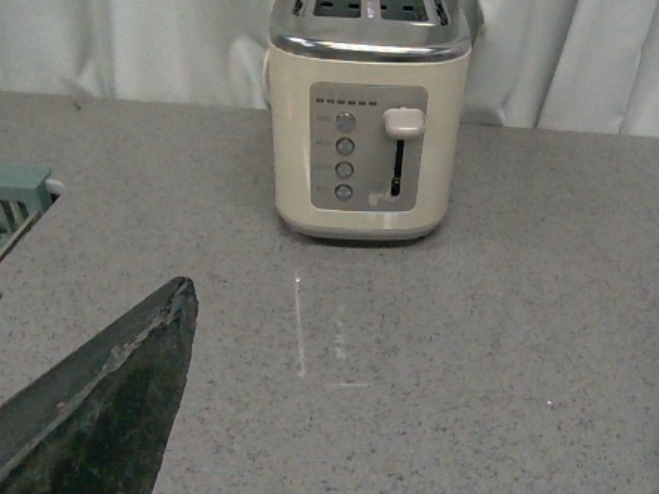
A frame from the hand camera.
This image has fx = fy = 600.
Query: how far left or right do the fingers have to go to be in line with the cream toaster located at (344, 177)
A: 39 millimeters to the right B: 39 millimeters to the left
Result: B: 39 millimeters to the left
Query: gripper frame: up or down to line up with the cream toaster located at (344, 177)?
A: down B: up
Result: A: down
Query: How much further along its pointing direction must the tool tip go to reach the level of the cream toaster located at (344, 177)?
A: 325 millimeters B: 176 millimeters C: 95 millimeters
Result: A: 325 millimeters
